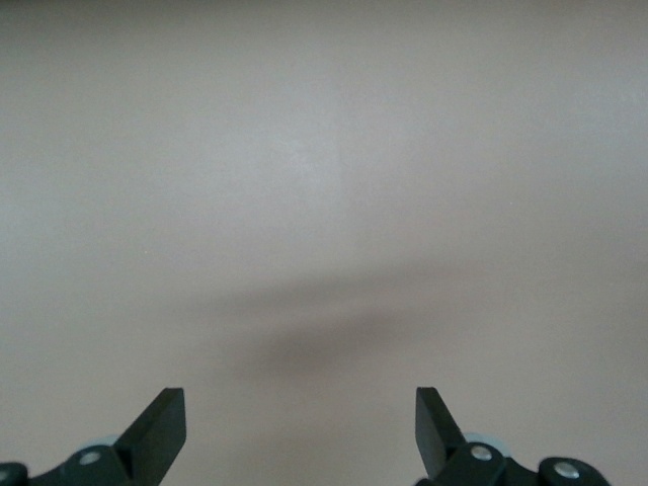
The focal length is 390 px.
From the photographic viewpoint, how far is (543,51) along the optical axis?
0.50 metres

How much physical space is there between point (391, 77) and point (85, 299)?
48.8cm

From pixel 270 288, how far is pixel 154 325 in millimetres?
162

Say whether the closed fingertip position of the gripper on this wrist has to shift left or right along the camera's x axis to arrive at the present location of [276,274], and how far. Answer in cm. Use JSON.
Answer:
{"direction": "left", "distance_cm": 5.6}

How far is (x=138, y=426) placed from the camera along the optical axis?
0.394ft

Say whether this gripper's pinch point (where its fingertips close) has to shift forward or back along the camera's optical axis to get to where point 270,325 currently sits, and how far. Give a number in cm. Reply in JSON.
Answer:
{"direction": "forward", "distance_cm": 36.5}

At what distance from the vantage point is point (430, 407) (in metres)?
0.13

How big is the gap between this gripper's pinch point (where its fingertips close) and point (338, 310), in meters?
0.37

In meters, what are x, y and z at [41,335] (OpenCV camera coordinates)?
(-0.378, 0.117, 0.513)

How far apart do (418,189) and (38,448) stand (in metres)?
0.62

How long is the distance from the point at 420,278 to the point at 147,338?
0.38 meters

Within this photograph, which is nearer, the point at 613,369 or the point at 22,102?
the point at 22,102

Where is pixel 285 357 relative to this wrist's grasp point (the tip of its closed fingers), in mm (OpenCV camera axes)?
(-47, 88, 370)

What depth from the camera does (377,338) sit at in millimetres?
539

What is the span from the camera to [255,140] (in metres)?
0.50

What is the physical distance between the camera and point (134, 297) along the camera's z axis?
512mm

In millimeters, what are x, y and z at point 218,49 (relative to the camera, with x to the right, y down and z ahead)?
(-135, -246, 483)

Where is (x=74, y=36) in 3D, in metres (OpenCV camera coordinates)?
(-0.306, -0.255, 0.471)

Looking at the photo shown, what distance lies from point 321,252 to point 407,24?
312mm

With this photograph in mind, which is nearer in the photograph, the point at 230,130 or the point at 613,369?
the point at 230,130

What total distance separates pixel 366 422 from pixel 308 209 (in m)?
0.31

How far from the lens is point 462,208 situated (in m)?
0.53

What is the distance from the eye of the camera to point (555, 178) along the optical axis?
1.716ft

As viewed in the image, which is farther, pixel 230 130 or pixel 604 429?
pixel 604 429

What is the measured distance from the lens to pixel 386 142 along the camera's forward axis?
0.51 meters
